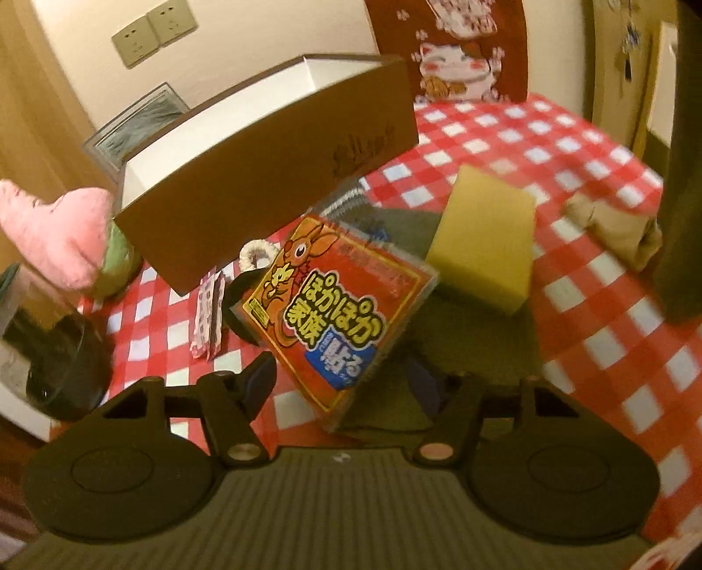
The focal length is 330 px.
Q: At what distance from the camera does the grey-green cloth located at column 473, row 345 appear in meters?
A: About 0.195 m.
Q: The open brown box located at column 272, row 176 or the yellow sponge located at column 483, row 246, which one's closer?
A: The yellow sponge.
Q: Guess how far the spot at column 587, row 372 is from the lens. Give it in meters.
A: About 0.165 m.
Q: please estimate depth for the red heat-pack packet located at column 334, row 308
Give it in meters.
A: About 0.207 m.
Q: depth from camera for the beige sock located at column 615, row 228
Give it in meters.
A: About 0.201 m.
